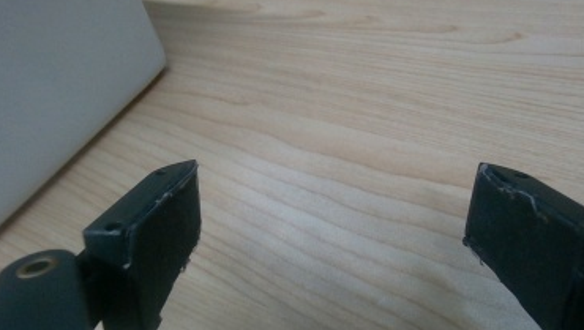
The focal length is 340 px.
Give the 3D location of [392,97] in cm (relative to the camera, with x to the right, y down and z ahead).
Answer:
(5.0, -3.4, 16.9)

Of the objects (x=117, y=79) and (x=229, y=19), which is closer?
(x=117, y=79)

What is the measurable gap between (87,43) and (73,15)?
1.3 cm

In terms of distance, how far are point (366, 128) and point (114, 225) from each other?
120mm

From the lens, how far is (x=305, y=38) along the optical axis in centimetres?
21.4

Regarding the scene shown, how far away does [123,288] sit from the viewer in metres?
0.066

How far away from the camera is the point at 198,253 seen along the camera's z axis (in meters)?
0.133

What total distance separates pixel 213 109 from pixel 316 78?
0.058 m

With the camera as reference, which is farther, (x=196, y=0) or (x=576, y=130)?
(x=196, y=0)

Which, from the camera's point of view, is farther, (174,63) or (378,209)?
(174,63)

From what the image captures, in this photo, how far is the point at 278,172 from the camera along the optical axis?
151 millimetres

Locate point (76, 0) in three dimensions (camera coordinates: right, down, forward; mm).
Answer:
(-96, -73, 154)

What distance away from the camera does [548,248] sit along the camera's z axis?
0.066 m

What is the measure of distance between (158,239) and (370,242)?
0.254ft

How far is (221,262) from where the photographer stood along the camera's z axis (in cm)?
12.9

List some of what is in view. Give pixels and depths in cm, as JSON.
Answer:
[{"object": "box wall", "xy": [46, 79], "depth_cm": 15.2}]

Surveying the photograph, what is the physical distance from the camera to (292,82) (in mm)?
189

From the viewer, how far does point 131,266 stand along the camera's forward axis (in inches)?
2.54
